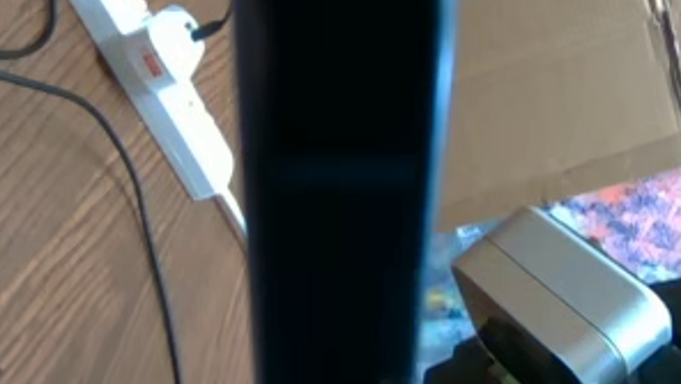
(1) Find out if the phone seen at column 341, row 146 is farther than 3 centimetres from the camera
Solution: yes
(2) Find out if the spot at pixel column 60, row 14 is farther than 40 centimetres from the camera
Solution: yes
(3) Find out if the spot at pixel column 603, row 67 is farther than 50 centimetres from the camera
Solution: yes
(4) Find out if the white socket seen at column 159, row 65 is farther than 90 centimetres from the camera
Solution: no
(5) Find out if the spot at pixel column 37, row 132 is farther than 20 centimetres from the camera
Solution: yes
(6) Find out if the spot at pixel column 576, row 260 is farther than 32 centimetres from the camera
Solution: no
